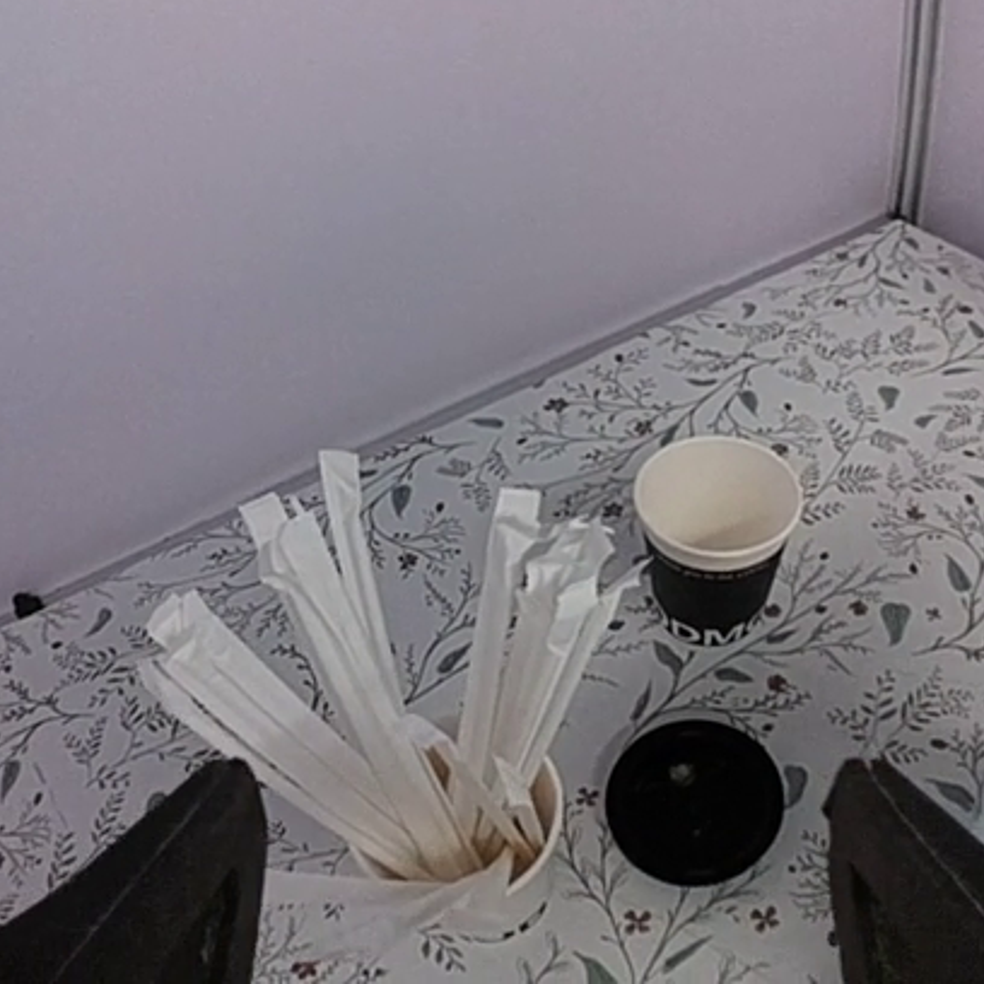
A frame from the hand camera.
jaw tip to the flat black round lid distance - 34.0 cm
